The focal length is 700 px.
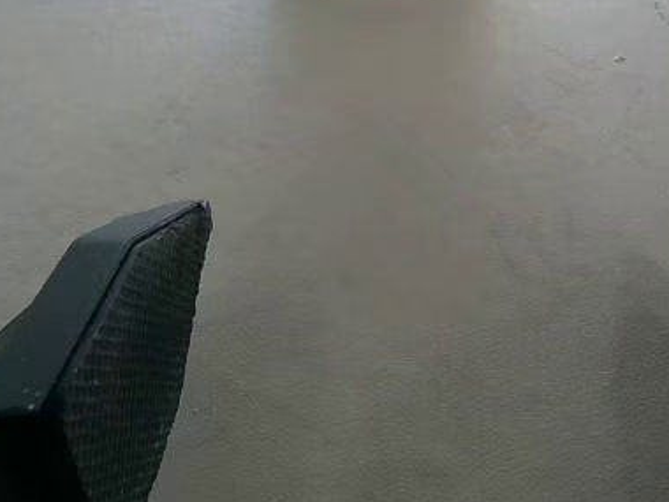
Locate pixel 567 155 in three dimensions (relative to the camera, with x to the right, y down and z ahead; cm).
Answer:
(4.4, -1.8, 13.0)

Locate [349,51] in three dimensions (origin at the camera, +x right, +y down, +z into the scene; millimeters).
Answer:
(4, -46, 159)

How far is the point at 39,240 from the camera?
126mm

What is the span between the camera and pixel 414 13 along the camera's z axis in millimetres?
167

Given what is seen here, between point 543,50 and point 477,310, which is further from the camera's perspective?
point 543,50

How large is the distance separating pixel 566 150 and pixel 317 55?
0.200ft

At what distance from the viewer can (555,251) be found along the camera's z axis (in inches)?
4.56

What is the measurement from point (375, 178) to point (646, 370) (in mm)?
56

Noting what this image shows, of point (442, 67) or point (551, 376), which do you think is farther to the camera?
point (442, 67)

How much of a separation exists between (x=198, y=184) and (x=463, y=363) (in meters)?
0.060

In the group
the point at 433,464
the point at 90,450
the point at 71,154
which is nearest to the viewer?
the point at 90,450

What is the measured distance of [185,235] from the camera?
0.303 feet

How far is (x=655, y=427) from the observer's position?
0.097m

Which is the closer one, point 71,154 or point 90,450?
point 90,450

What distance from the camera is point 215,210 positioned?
12.8 cm

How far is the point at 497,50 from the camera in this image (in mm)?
154

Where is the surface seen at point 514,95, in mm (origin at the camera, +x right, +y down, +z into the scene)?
(38, -32, 143)

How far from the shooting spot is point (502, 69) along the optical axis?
0.150 metres

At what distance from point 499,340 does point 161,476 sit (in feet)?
0.168

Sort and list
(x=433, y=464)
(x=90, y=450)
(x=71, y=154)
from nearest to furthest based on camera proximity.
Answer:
(x=90, y=450) < (x=433, y=464) < (x=71, y=154)

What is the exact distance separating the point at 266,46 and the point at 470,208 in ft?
0.223

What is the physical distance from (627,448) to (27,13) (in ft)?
0.539

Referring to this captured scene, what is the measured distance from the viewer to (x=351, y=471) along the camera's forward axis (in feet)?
0.319
